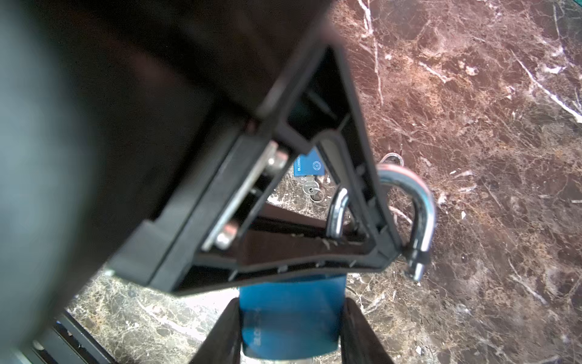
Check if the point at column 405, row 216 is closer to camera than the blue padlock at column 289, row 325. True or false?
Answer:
false
